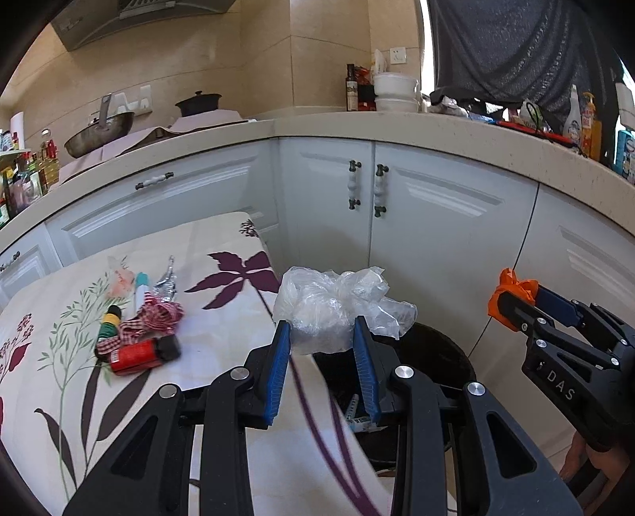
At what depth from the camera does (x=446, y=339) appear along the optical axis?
378 mm

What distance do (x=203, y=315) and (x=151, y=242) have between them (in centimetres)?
26.2

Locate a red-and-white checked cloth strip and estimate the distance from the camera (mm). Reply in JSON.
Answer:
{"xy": [154, 317], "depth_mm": 176}

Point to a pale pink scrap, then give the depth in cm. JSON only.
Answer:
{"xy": [119, 282], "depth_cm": 22.6}

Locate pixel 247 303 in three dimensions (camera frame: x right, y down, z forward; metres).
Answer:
(-0.072, 0.036, 0.227)

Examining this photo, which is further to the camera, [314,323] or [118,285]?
[118,285]

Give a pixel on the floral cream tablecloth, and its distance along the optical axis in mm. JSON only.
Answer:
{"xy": [222, 333], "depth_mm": 195}

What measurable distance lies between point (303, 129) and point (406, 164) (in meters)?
0.318

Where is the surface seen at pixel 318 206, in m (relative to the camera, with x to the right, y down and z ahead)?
(-0.007, -0.177, 0.704)

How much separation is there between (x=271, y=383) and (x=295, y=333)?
0.042 m

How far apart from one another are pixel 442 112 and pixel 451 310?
76.8 centimetres

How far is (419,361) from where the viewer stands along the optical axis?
0.419 metres

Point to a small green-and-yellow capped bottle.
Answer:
(109, 323)

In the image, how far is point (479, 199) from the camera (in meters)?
0.336

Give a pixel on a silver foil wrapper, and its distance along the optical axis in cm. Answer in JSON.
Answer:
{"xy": [166, 283], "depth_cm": 23.9}

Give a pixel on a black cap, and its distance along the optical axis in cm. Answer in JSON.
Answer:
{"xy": [168, 347], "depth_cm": 16.0}

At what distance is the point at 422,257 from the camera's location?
0.486m

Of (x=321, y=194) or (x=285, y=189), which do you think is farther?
(x=285, y=189)

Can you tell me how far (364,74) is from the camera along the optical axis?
0.740 metres

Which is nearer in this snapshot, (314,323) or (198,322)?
(314,323)

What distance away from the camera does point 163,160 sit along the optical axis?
0.513 metres

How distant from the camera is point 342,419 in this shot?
132mm

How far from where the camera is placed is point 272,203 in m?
0.828
